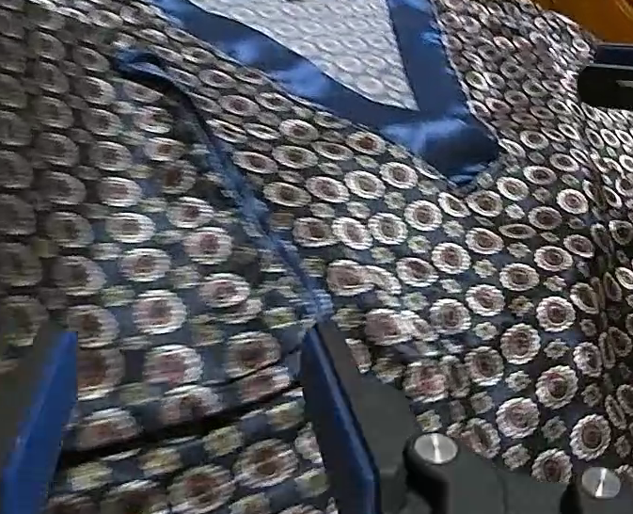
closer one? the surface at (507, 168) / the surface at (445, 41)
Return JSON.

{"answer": "surface at (507, 168)"}

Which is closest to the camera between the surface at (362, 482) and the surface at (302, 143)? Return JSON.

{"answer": "surface at (362, 482)"}

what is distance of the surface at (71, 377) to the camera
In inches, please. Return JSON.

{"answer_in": 4.0}

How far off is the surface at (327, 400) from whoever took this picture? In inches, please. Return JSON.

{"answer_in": 3.9}

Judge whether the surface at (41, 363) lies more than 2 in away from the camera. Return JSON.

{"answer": true}

